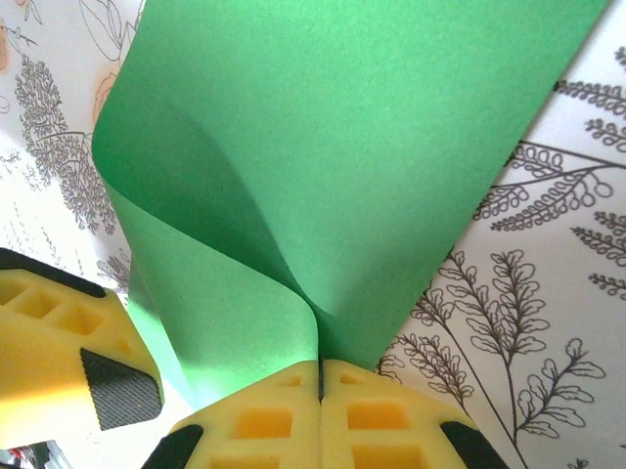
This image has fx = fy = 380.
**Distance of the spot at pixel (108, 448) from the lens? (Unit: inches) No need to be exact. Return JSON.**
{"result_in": 10}

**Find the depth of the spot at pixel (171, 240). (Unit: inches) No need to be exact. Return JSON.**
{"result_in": 4}

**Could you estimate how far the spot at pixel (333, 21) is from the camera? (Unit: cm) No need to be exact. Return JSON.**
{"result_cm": 7}

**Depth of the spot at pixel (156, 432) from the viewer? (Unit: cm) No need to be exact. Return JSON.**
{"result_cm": 18}

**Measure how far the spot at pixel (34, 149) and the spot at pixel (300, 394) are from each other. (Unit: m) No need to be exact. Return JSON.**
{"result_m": 0.18}

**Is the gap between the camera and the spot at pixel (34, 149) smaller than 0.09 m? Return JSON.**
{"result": false}

